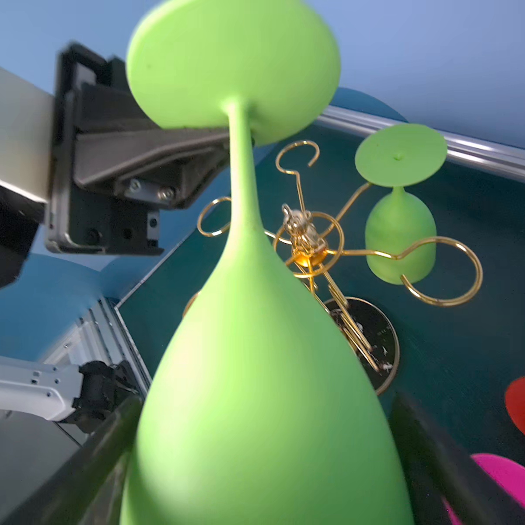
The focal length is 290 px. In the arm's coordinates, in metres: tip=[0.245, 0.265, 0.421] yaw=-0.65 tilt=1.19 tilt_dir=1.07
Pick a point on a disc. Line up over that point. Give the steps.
Disc: pixel (402, 154)
Going straight down, the gripper lands at: (257, 409)
Error right in the picture: about 0.104 m
Error up in the picture: about 0.206 m
Picture right, in the arm's axes = (cos(yaw), sin(yaw)) = (cos(-0.65), sin(-0.65)) = (0.796, -0.605)
Picture up, in the arm's axes = (-sin(yaw), cos(yaw)) = (0.605, 0.796)
Move = error right * picture right + error up * picture up = 0.104 * (0.796, -0.605) + 0.206 * (0.605, 0.796) = (0.207, 0.101) m
New position = tip + move = (0.245, 0.265) + (0.207, 0.101) = (0.452, 0.366) m
Distance to move = sqrt(0.207^2 + 0.101^2) = 0.230 m
Lined up to begin with (within 0.02 m)? 0.230 >= 0.02, so no
